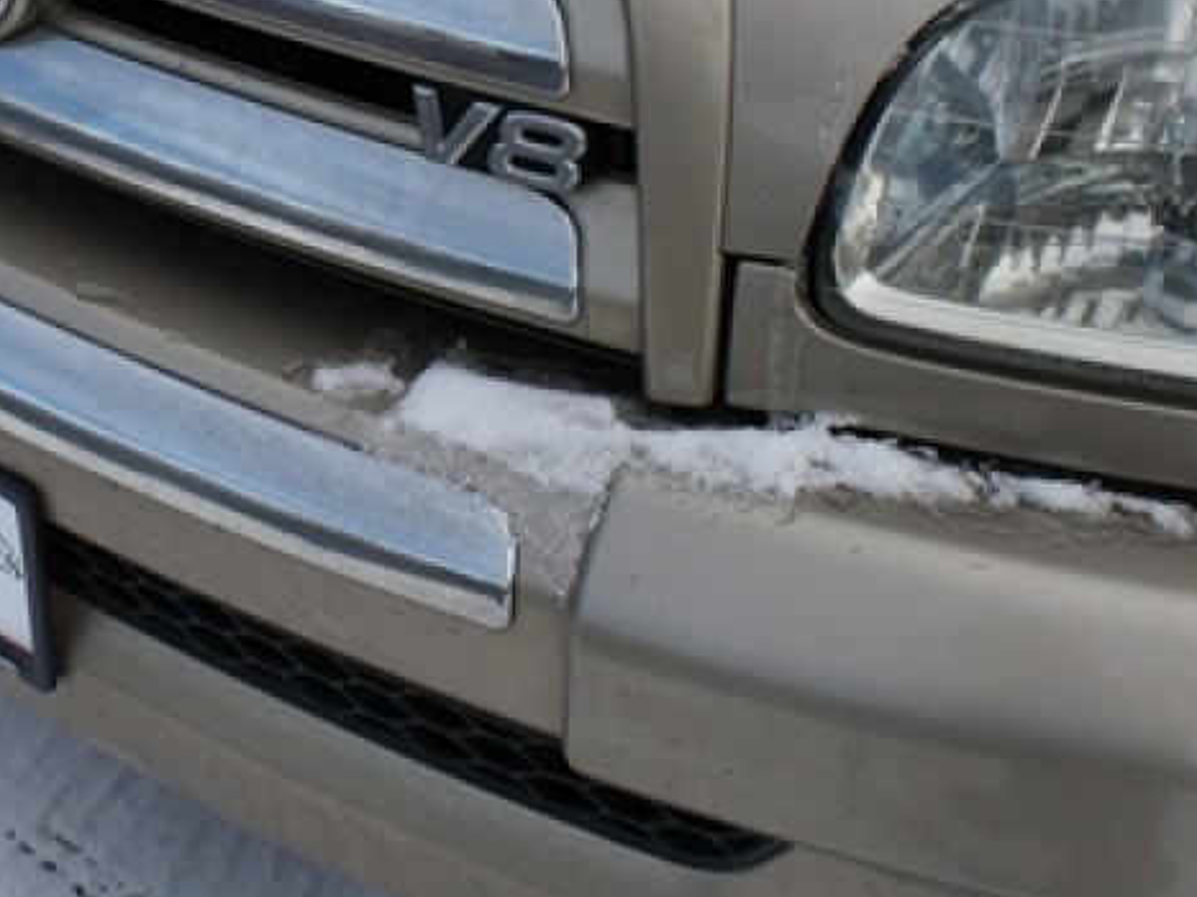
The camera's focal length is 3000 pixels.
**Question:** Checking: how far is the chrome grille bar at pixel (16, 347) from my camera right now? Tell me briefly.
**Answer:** Depth: 5.6 feet.

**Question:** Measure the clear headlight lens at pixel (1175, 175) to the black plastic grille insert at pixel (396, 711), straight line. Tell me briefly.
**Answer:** Best guess: 1.7 feet.

